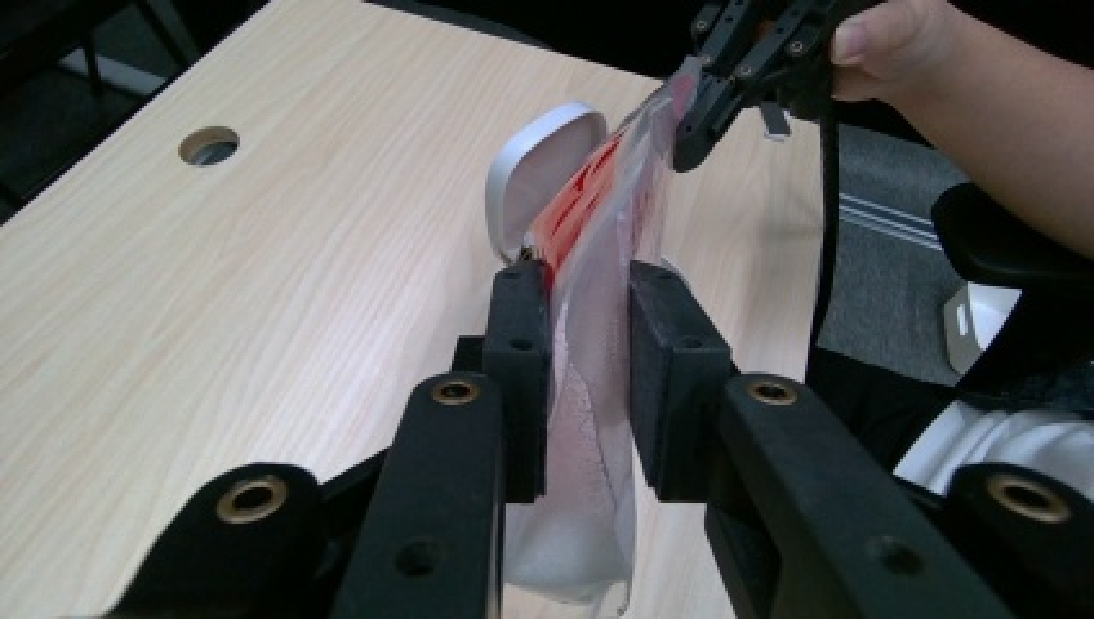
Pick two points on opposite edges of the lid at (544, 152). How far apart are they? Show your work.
Actual size ~ 7.2 cm
Opposite edges: (487, 230), (581, 104)
Apparent size = sqrt((581 - 487)**2 + (230 - 104)**2) = 157 px
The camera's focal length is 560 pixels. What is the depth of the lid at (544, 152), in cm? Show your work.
Distance = focal length * actual size / apparent size = 560 * 7.2 / 157 = 25.7 cm
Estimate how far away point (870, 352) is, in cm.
109.7
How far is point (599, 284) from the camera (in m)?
0.104
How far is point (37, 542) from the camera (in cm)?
31.1
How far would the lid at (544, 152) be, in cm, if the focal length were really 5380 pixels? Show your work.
Distance = focal length * actual size / apparent size = 5380 * 7.2 / 157 = 246.7 cm
